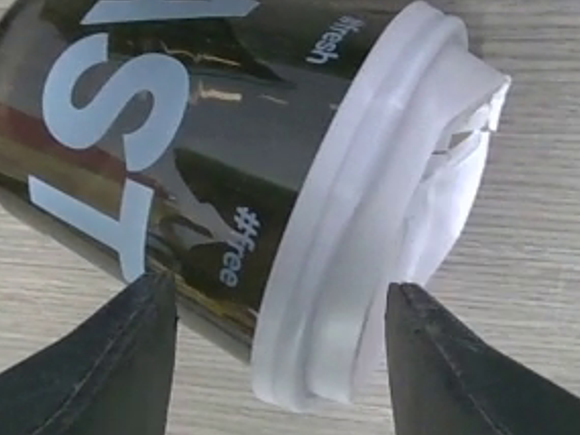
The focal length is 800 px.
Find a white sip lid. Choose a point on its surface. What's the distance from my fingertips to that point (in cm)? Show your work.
Where the fingertips would meet: pixel (277, 302), depth: about 14.9 cm
White sip lid: pixel (395, 175), depth: about 14.0 cm
Forward = object depth - fingertip depth = 14.0 - 14.9 = -0.9 cm
Right of the fingertips: about 2.1 cm
Down from the fingertips: about -2.3 cm
Straight-line distance = sqrt(forward^2 + right^2 + down^2) = sqrt((-0.9)^2 + 2.1^2 + (-2.3)^2) = 3.2 cm
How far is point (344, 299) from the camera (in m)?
0.142
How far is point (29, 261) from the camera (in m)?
0.248
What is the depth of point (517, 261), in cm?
21.6
